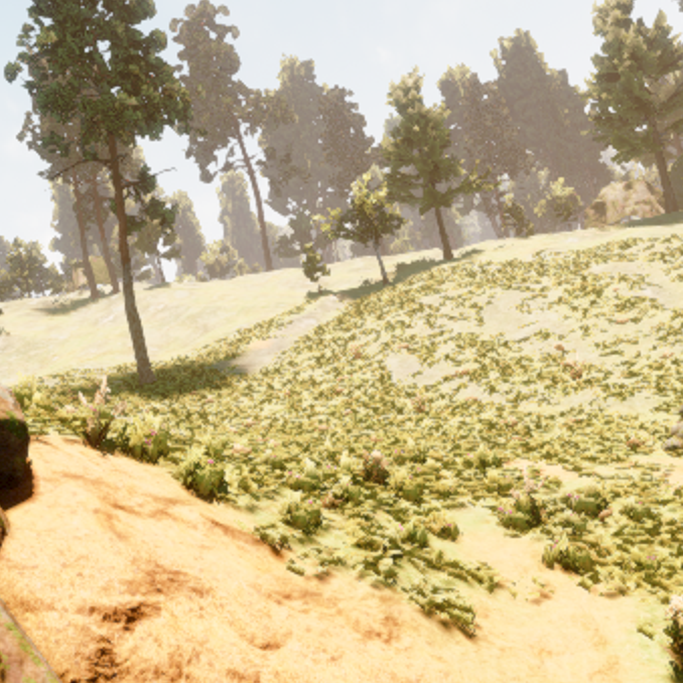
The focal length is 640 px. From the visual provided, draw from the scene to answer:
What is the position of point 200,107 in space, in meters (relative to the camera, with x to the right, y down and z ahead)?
(-15.78, -25.81, 70.89)

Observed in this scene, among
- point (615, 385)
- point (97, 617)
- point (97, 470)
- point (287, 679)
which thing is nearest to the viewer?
point (97, 617)

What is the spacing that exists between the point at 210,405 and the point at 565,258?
69.3ft

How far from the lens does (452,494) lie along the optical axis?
11790 millimetres

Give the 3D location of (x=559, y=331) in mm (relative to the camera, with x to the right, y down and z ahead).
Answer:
(8524, -378, 26170)

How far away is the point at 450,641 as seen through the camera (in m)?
6.96

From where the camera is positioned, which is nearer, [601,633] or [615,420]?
[601,633]

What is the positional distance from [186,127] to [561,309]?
21385mm

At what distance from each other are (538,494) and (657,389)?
1000cm

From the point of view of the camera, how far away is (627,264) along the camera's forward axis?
3179 centimetres

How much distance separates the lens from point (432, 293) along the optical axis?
33584 mm

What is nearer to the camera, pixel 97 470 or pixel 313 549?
pixel 97 470

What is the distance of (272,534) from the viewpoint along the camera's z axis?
24.2ft

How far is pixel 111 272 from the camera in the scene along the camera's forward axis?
60748 millimetres

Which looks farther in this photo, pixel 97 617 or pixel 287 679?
pixel 287 679

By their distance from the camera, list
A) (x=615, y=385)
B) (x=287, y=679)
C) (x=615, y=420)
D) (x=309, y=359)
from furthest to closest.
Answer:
(x=309, y=359) > (x=615, y=385) > (x=615, y=420) > (x=287, y=679)

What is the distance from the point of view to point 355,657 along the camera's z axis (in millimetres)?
6012

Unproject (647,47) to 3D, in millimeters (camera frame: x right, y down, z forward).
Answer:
(21069, -20374, 46630)

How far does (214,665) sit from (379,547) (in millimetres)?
3376

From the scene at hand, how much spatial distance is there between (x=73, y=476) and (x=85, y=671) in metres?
2.61

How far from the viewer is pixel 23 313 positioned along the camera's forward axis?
55533 mm

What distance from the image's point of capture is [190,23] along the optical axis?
73591mm

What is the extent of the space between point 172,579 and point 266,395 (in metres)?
20.7
